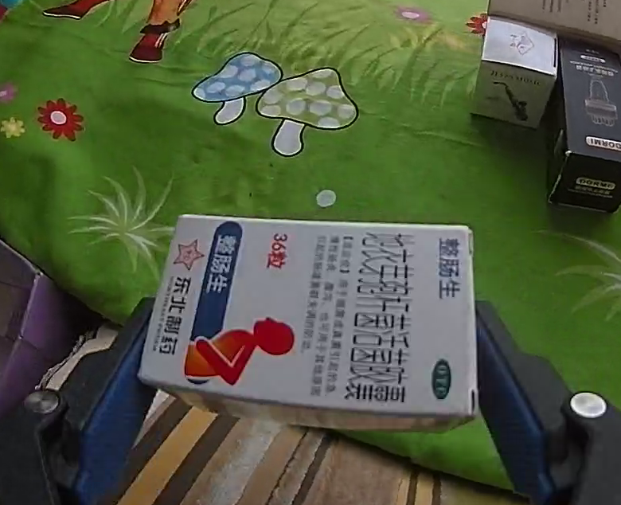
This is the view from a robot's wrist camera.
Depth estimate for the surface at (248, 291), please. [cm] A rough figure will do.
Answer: 10
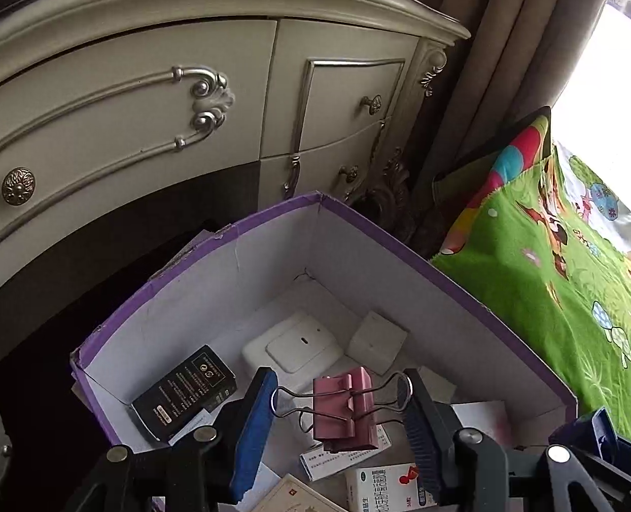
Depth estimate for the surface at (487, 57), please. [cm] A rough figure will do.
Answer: 39
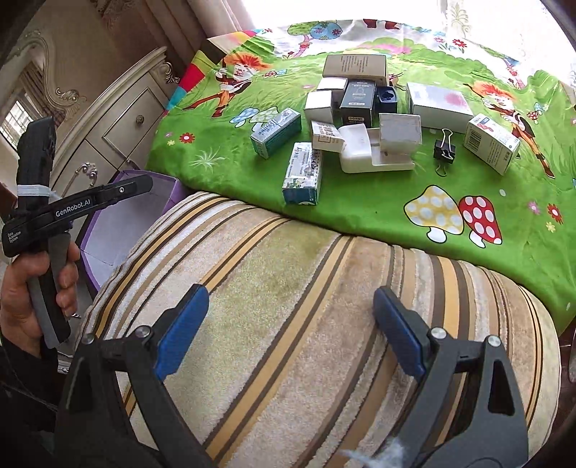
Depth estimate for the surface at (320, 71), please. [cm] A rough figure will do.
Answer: 38
